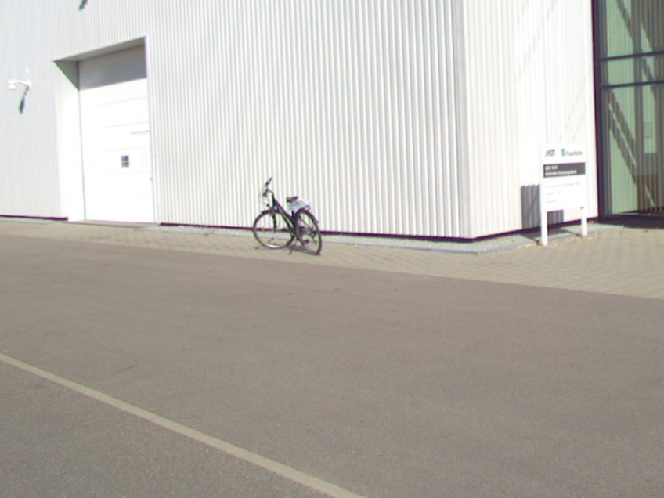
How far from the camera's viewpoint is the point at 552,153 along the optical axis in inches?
453

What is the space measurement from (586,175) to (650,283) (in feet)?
14.6

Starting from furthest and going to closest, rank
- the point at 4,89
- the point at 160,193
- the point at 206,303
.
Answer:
the point at 4,89, the point at 160,193, the point at 206,303

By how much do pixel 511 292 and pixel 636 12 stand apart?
9397 mm

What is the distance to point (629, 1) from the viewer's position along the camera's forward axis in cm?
1475

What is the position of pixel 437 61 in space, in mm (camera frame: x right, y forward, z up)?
(1629, 11748, 2808)

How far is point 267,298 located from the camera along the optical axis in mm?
8812

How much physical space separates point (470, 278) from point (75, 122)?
16.3m

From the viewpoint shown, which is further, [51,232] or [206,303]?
[51,232]

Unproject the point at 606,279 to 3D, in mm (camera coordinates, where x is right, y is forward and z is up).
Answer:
(3034, 8471, -325)

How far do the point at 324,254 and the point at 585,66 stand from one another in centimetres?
592

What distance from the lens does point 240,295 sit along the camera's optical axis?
30.2ft

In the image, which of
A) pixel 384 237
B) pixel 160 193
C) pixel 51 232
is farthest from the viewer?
pixel 51 232

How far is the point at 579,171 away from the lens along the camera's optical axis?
12168 mm

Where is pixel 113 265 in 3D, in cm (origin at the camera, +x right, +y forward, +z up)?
(-343, 1279, -23)

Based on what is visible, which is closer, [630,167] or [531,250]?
[531,250]

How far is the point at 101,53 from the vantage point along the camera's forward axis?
20833 mm

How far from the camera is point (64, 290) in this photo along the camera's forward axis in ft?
34.9

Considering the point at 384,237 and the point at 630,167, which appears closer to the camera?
the point at 384,237

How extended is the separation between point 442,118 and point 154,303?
5.22 m

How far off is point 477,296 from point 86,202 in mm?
16784

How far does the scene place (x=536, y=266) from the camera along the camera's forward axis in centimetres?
957

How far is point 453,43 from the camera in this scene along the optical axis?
37.7 feet
